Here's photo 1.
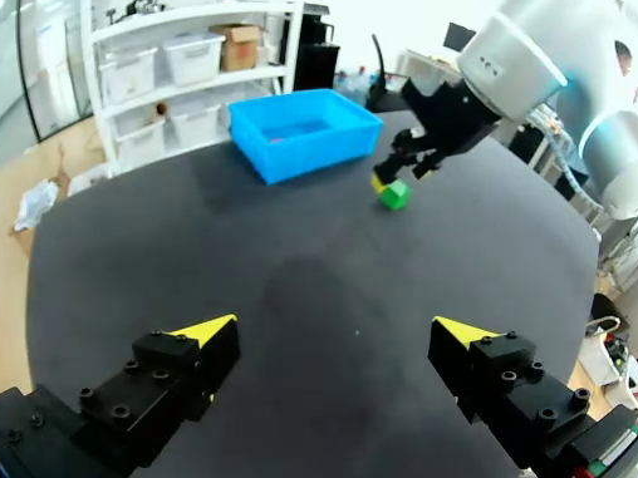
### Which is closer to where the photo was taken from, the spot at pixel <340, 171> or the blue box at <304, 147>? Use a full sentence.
Between the spot at pixel <340, 171> and the blue box at <304, 147>, the one that comes first in depth is the blue box at <304, 147>.

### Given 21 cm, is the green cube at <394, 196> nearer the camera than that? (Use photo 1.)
no

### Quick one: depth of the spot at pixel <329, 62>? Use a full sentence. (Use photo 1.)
From where the picture was taken, the spot at pixel <329, 62> is about 153.2 cm away.

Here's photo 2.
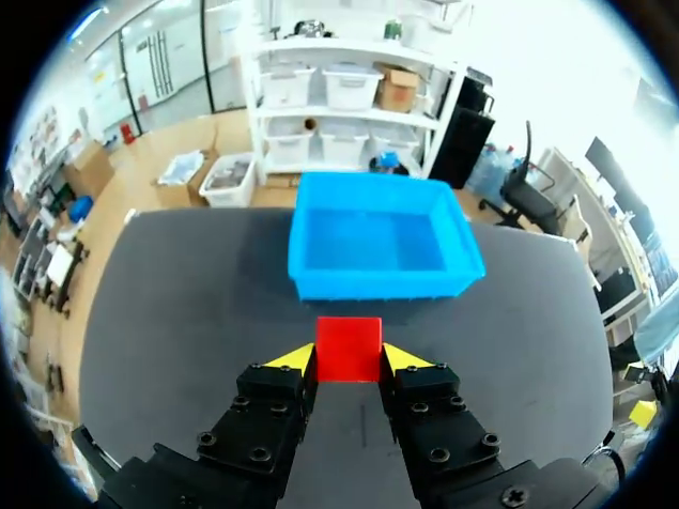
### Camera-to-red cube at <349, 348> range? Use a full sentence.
The picture puts the red cube at <349, 348> at a depth of 10.8 cm.

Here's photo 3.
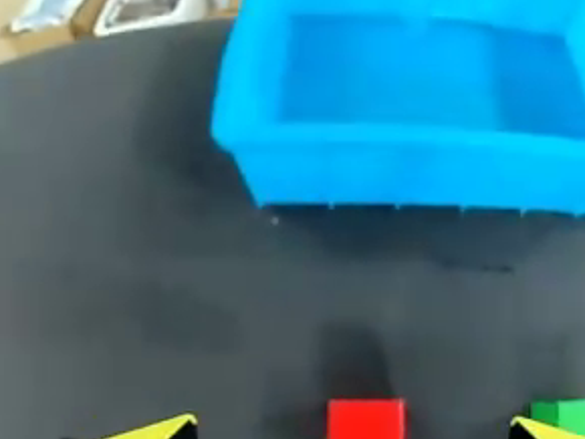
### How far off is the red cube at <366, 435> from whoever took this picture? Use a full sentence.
Measured from the camera, the red cube at <366, 435> is 14.9 cm away.

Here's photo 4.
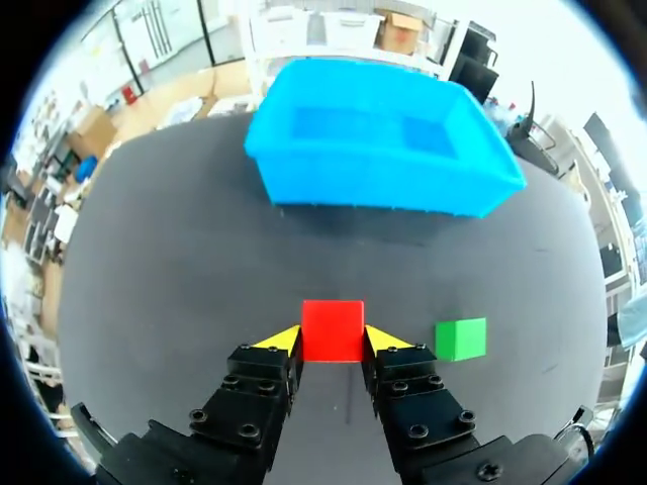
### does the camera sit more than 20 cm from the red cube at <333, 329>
no

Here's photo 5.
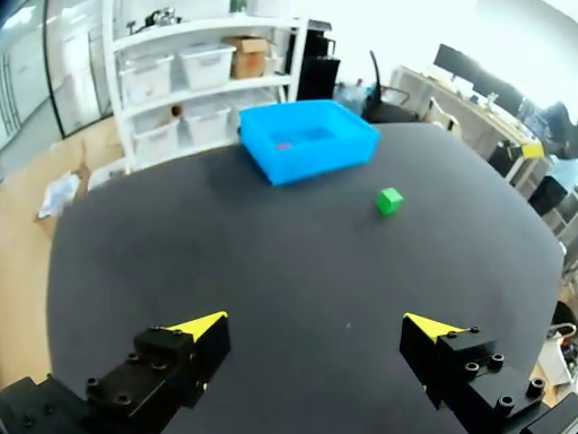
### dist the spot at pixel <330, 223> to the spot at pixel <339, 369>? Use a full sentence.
Measured point to point, the spot at pixel <330, 223> and the spot at pixel <339, 369> are 20.3 cm apart.

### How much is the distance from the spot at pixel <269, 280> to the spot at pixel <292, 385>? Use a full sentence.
Measured in 3D, the distance from the spot at pixel <269, 280> to the spot at pixel <292, 385> is 12.5 cm.

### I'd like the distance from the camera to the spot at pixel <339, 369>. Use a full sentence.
The distance from the camera to the spot at pixel <339, 369> is 20.9 cm.

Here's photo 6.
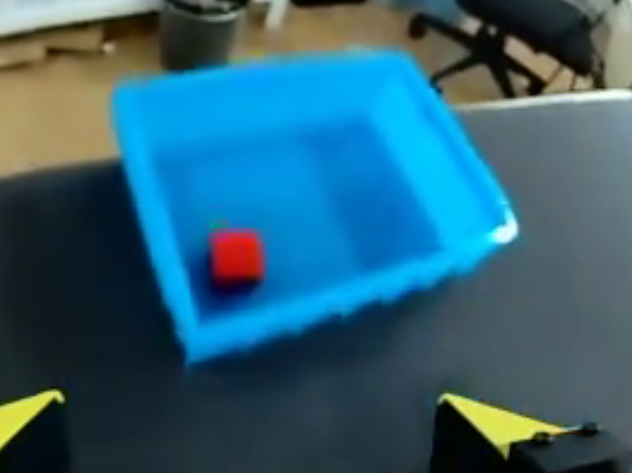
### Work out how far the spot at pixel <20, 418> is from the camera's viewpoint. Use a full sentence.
The spot at pixel <20, 418> is at a depth of 8.3 cm.

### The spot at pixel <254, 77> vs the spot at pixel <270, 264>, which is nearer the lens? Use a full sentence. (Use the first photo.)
Looking at the spot at pixel <254, 77> and the spot at pixel <270, 264>, the camera sits closer to the spot at pixel <270, 264>.

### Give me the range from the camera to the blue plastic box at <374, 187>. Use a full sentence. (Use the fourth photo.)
Looking through the camera, the blue plastic box at <374, 187> is about 15.8 cm away.

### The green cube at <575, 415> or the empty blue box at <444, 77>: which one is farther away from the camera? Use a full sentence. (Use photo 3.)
In terms of distance to the camera, between the green cube at <575, 415> and the empty blue box at <444, 77> the larger belongs to the empty blue box.

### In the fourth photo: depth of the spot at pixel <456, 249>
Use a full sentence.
The spot at pixel <456, 249> has a depth from the camera of 17.7 cm.

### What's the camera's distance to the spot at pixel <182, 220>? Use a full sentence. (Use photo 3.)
The spot at pixel <182, 220> lies at roughly 23.1 cm from the camera.

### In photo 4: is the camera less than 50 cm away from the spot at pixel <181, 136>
yes

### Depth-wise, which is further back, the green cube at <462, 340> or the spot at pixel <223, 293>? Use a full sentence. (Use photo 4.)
Ranking the green cube at <462, 340> and the spot at pixel <223, 293> by depth, the farther comes out as the spot at pixel <223, 293>.

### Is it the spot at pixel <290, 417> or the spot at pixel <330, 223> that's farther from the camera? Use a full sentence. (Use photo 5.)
Between the spot at pixel <330, 223> and the spot at pixel <290, 417>, the one that lies farther from the camera is the spot at pixel <330, 223>.

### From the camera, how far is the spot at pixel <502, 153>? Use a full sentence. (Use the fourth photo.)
The spot at pixel <502, 153> appears at a camera distance of 14.2 cm.

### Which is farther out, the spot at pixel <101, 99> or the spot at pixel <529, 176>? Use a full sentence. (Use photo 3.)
Comparing the spot at pixel <101, 99> with the spot at pixel <529, 176>, the object at greater depth is the spot at pixel <101, 99>.

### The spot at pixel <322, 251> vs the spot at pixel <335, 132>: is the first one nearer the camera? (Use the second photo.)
yes

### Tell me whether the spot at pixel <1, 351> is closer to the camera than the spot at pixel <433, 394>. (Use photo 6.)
yes

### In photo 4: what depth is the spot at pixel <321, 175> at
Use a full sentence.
The spot at pixel <321, 175> sits 14.5 cm from the camera.

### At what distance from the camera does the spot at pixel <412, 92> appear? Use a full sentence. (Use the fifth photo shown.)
The camera sees the spot at pixel <412, 92> at a depth of 229.2 cm.

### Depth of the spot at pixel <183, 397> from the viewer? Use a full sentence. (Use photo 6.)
The estimated depth of the spot at pixel <183, 397> from the camera is 27.9 cm.

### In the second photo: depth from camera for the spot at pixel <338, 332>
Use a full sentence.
The picture puts the spot at pixel <338, 332> at a depth of 11.1 cm.

